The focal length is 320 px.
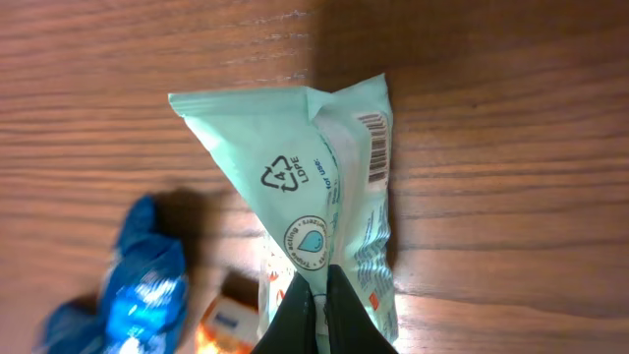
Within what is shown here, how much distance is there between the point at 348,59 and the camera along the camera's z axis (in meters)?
0.130

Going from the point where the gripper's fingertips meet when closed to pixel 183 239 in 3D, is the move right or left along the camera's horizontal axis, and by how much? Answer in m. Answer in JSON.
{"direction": "left", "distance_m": 0.070}

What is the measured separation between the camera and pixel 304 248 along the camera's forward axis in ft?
0.282

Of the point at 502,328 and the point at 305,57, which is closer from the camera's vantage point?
the point at 305,57

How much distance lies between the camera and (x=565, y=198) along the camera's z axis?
0.132 m

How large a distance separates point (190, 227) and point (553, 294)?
181 millimetres

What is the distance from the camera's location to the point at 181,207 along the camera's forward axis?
167 mm

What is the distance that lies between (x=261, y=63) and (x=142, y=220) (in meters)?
0.099

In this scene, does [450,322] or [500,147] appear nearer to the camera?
[500,147]

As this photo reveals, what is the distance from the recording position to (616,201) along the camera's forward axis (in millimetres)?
128

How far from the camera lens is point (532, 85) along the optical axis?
12.1 centimetres

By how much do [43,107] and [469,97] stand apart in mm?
204

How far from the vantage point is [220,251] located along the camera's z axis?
17.2 centimetres

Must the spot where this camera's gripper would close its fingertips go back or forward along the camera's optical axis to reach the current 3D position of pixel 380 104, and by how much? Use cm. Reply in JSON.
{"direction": "forward", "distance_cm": 3.2}

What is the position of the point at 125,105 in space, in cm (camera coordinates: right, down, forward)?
(-9.1, -3.4, 15.4)

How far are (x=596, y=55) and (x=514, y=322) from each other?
0.122m

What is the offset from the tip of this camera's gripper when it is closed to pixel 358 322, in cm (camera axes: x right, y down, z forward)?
(0.9, -0.6, -3.3)

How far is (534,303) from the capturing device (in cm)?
14.9

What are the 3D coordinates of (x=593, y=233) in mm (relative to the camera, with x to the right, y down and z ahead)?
(120, 25, 134)

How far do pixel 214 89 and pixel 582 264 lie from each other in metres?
0.181

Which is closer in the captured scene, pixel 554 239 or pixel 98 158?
pixel 554 239

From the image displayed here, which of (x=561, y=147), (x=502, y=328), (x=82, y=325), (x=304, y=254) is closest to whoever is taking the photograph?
(x=304, y=254)

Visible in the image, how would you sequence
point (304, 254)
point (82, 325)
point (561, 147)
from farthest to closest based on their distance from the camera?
1. point (82, 325)
2. point (561, 147)
3. point (304, 254)

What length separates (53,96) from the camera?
6.27 inches

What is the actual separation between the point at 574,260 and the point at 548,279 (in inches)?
0.54

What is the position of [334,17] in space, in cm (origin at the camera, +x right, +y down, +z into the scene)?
(0.9, -6.3, 12.6)

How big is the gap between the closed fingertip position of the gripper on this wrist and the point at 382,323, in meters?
0.053
